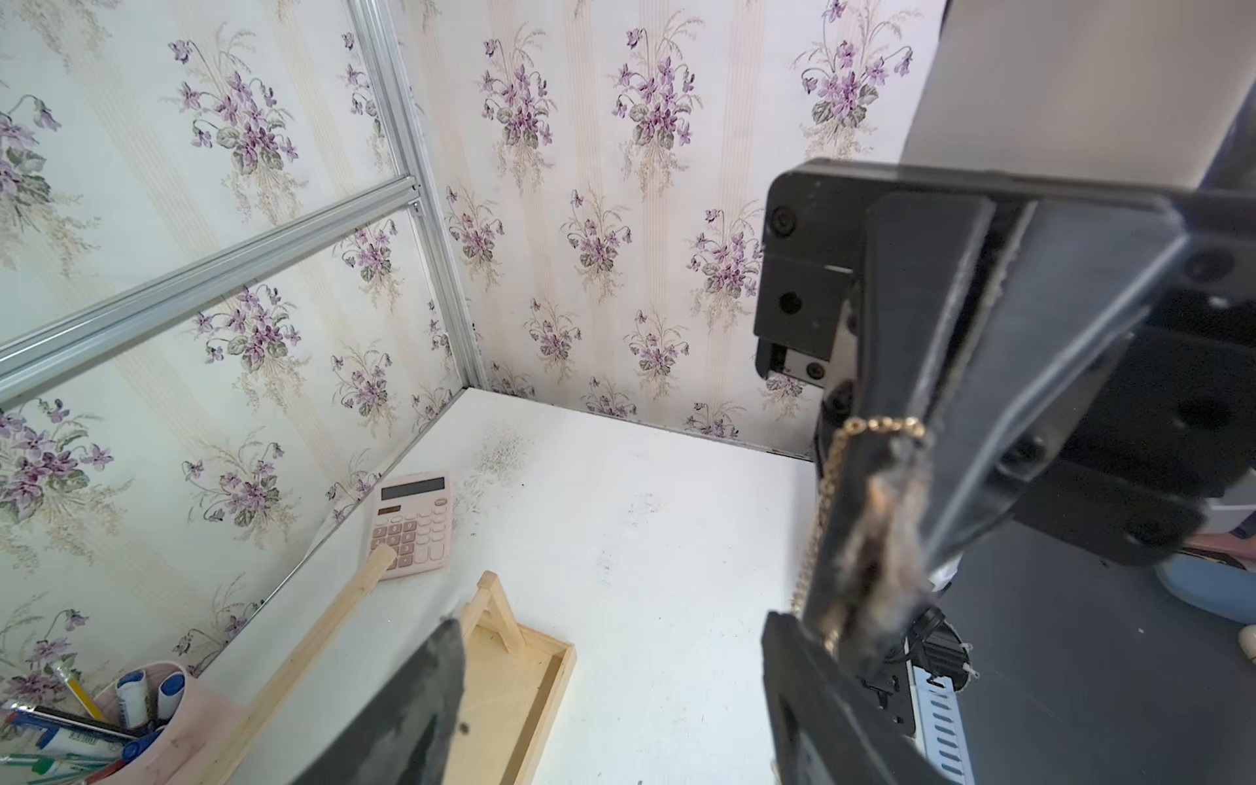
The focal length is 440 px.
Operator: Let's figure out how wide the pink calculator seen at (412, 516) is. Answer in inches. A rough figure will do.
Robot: I'd say 5 in.
